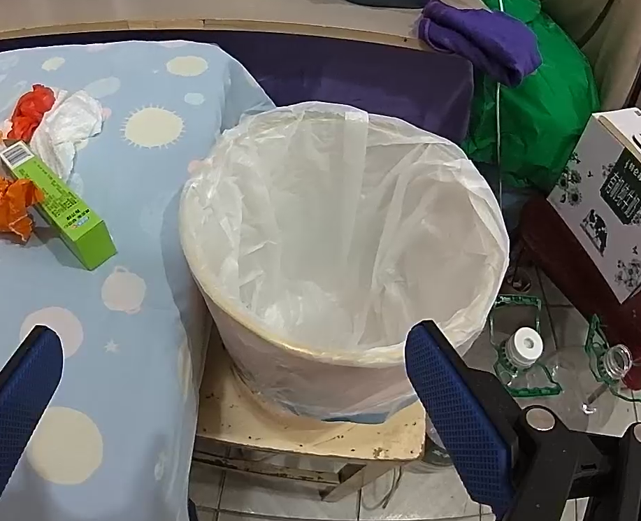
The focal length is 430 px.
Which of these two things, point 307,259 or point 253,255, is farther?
point 307,259

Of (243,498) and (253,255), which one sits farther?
(243,498)

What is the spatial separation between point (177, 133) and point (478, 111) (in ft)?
1.870

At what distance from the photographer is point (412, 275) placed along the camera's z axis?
463mm

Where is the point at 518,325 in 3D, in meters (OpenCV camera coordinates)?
(0.366, 0.125, 0.733)

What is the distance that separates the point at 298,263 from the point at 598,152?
0.593 m

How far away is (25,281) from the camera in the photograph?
28.1 cm

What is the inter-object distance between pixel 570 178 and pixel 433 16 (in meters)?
0.433

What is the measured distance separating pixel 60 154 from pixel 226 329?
0.236 m

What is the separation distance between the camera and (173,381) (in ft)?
0.902

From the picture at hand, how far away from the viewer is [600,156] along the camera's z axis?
660 millimetres

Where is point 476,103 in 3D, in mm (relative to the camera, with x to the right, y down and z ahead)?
(298, -275, 728)

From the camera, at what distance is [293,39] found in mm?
637

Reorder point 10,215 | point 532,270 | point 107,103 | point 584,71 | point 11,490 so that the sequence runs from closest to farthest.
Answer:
point 11,490 < point 10,215 < point 107,103 < point 584,71 < point 532,270

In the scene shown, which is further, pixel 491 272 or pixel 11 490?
pixel 491 272

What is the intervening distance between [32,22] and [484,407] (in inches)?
30.67

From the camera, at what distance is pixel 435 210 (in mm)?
405

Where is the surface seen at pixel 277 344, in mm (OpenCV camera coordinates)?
(-25, 51, 259)

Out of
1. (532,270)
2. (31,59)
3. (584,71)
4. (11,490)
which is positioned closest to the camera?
(11,490)

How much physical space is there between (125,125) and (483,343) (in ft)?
2.220

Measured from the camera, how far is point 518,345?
2.060ft

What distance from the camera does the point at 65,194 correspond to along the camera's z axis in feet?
0.953

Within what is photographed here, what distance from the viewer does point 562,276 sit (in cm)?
76.1
